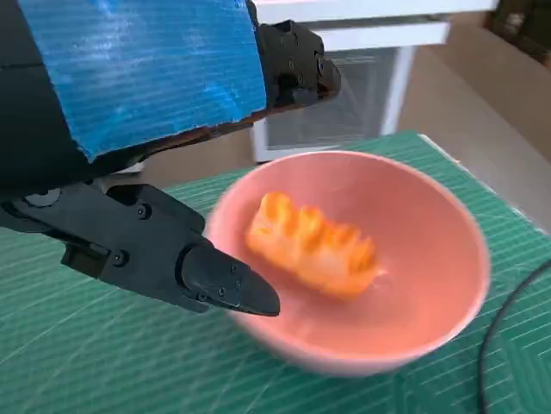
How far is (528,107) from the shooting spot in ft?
6.616

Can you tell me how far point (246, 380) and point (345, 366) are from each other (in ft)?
0.369

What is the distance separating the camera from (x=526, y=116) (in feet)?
6.386

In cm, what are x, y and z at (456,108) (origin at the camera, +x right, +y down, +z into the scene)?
(111.0, -61.4, 203.9)

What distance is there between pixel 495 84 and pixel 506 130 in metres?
0.585

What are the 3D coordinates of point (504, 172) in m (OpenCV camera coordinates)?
(1.101, -0.173, 1.597)

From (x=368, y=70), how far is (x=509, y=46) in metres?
2.125

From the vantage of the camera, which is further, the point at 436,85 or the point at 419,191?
the point at 436,85

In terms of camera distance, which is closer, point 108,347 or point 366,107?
point 108,347

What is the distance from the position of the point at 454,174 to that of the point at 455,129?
167.1 cm

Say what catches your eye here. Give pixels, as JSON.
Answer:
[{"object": "bowl", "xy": [405, 319]}]

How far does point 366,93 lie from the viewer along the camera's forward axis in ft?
4.798

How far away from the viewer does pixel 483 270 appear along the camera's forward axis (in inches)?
8.52

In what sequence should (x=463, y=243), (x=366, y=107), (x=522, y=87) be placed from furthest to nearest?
(x=522, y=87), (x=366, y=107), (x=463, y=243)

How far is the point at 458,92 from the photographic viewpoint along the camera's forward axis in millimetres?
2173

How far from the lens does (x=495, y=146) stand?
1.749 meters

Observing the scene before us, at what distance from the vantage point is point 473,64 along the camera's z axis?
2482mm

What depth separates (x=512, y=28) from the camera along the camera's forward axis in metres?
2.571
